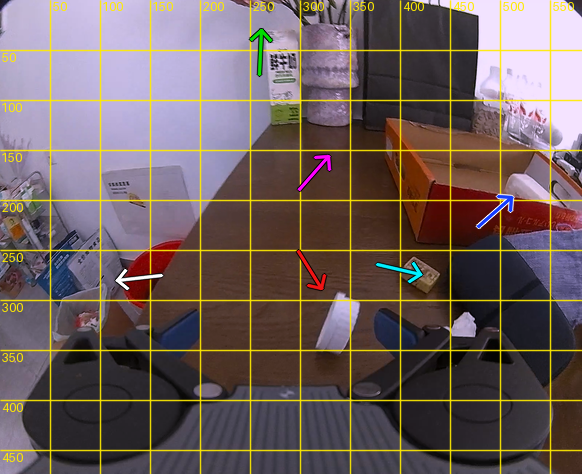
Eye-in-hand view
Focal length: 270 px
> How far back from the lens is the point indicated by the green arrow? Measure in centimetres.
53.3
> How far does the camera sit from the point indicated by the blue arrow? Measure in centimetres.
19.9
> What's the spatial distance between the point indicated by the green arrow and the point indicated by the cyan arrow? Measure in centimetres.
67.6
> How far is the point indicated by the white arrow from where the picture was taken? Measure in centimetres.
120.5
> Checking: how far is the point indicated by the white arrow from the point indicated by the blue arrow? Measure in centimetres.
151.8
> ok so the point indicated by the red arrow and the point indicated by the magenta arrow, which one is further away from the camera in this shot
point indicated by the magenta arrow
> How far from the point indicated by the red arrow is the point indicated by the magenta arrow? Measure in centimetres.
28.6
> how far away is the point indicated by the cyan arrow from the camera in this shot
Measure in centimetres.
21.7
